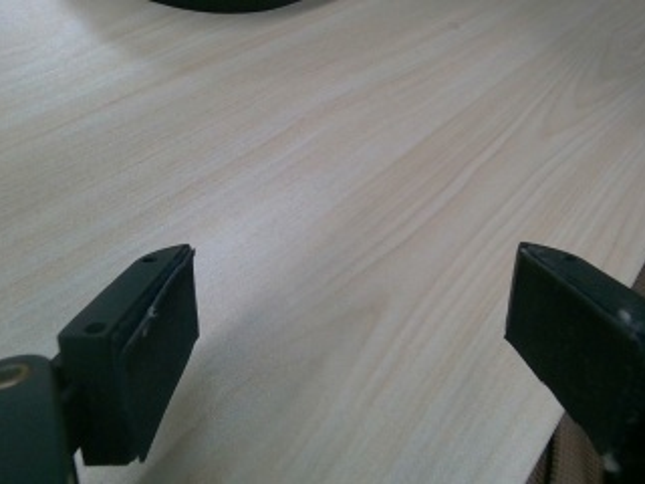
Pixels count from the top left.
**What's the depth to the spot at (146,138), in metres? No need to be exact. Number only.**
0.16

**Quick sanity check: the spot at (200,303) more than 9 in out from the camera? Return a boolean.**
False

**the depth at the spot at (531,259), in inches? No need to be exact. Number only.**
4

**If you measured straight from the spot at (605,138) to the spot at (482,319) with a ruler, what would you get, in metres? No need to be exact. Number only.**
0.15

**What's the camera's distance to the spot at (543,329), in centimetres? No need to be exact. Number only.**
9

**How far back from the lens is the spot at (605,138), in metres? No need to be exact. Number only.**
0.24

